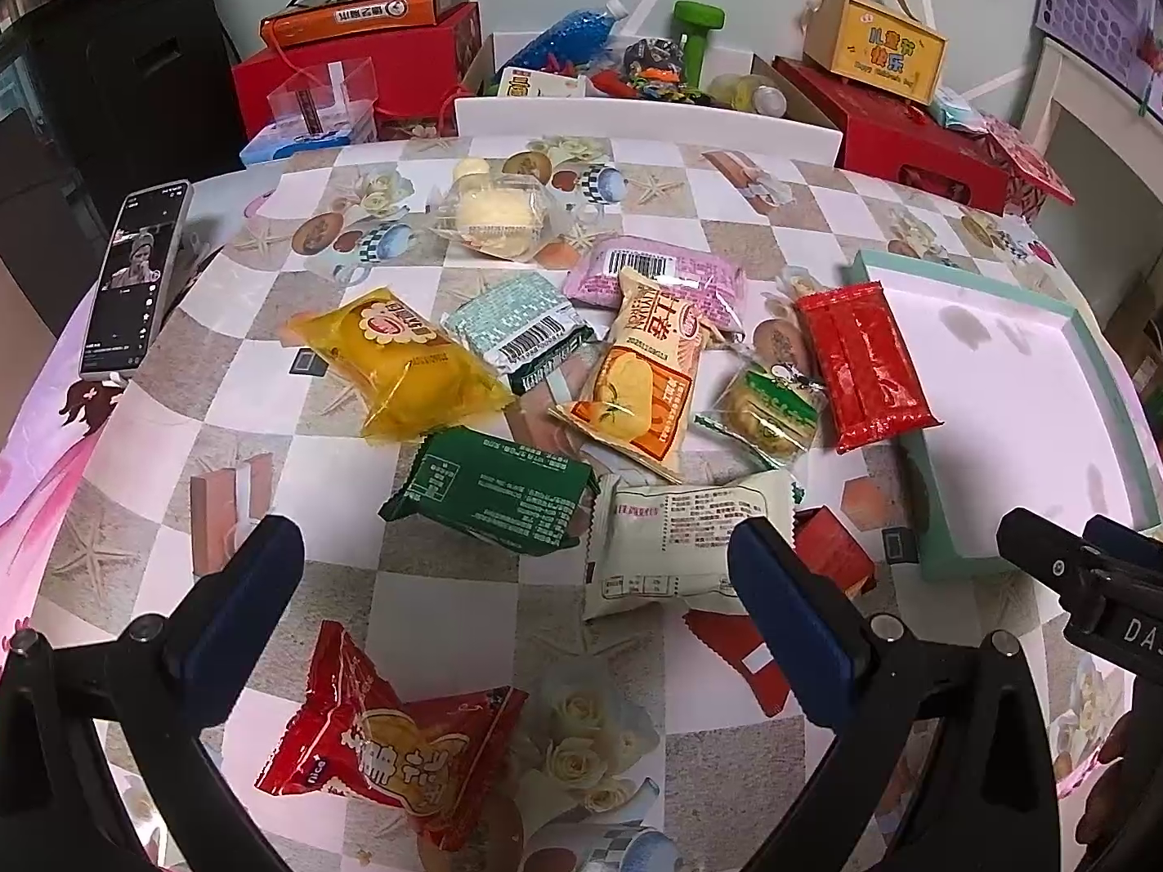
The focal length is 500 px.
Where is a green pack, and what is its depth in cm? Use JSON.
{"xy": [503, 492], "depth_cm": 19.9}
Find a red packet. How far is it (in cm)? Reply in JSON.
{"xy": [866, 366], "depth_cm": 22.4}
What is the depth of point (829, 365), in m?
0.24
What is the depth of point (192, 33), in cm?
42.9
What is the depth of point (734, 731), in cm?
14.9
